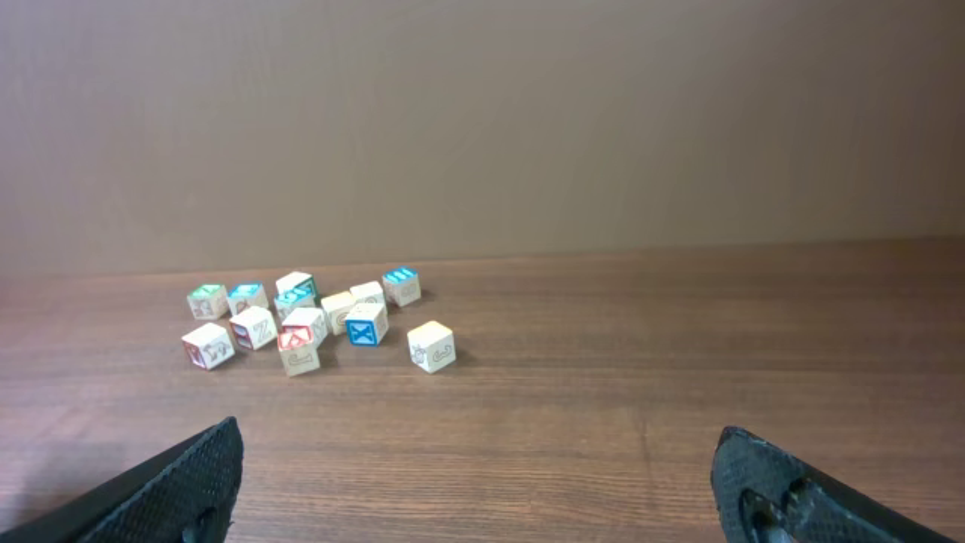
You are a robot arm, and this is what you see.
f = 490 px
(1) What's the grasp width for the pale cube located at (367, 322), in centimeters?
Solution: Approximately 3.9 centimetres
(2) How wide do my fingers need to spread to hold the bird cube located at (252, 323), in centimeters?
Solution: Approximately 3.9 centimetres
(3) how far away is the pale cube located at (367, 322) from the camera in this shot
I need it in centimeters.
Solution: Approximately 45.8 centimetres
